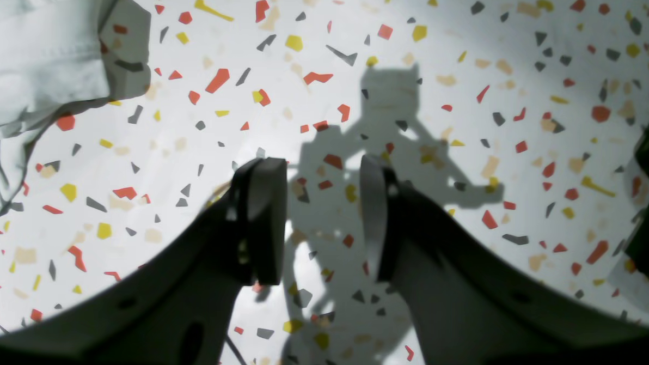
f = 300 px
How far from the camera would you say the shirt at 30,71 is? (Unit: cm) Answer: About 20.7 cm
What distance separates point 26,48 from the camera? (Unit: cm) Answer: About 20.6 cm
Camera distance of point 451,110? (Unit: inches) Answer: About 8.7 in
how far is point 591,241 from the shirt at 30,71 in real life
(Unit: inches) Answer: About 16.9 in
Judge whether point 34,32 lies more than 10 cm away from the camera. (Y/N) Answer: Y
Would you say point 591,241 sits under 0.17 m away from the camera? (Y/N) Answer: N
